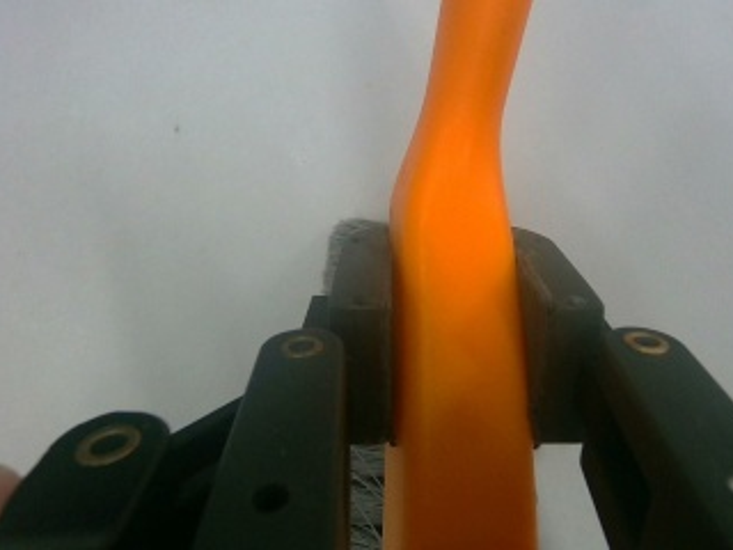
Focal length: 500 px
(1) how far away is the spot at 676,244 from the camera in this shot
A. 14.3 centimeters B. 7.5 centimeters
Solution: A.
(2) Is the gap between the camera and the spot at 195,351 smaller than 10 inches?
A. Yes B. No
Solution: A.
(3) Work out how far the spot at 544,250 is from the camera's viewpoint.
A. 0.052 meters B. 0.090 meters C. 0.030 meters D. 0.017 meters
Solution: B.
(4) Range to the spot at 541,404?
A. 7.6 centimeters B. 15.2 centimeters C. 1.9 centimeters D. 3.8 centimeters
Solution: A.
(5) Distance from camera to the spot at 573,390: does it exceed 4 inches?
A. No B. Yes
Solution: A.
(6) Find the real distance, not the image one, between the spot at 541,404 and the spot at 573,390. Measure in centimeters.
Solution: 0.5 centimeters
